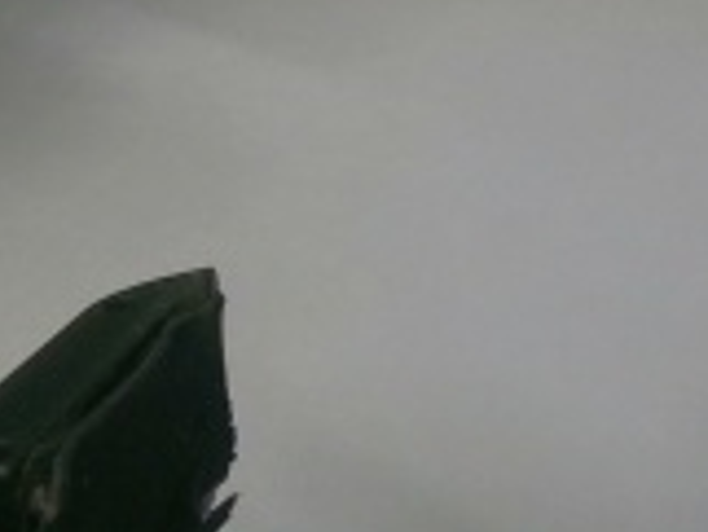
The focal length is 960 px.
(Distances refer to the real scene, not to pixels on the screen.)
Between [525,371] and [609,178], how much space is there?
6.0 centimetres

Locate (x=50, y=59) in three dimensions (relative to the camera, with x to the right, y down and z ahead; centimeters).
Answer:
(-8.7, -6.1, 29.8)

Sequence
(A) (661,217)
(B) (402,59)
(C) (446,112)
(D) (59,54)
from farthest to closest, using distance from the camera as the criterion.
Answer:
(D) (59,54), (B) (402,59), (C) (446,112), (A) (661,217)

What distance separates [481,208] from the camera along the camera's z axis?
0.217m

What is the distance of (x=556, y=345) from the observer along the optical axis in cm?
18.5

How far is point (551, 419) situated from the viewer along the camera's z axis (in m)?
0.173

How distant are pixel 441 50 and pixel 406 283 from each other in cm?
9.1

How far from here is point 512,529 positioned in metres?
0.159

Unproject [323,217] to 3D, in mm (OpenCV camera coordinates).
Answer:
(-6, -11, 225)

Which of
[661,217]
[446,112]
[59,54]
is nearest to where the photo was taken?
[661,217]

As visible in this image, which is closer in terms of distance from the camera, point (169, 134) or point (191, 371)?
point (191, 371)

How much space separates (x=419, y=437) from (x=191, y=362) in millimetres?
95

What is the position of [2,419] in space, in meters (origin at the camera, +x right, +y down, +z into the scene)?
(-0.024, 0.011, 0.071)

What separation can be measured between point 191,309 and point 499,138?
0.520 ft

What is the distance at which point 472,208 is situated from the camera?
0.218 meters

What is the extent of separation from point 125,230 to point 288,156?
0.043 meters

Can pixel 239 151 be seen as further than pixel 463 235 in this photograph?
Yes

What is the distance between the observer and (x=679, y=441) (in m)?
0.164

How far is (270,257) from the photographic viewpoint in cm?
21.8

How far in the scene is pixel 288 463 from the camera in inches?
6.98

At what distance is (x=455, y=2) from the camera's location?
0.285 m

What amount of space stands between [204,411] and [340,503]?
0.279 feet

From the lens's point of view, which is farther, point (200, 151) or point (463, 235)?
point (200, 151)
